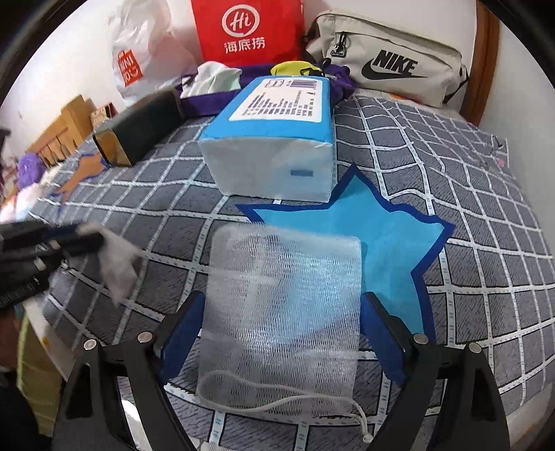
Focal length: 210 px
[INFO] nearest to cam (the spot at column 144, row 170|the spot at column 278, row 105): the spot at column 278, row 105
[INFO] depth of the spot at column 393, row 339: 68 mm
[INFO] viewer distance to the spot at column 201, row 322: 99 mm
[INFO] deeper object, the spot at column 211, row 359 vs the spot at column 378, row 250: the spot at column 378, row 250
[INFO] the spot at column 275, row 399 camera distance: 81 mm
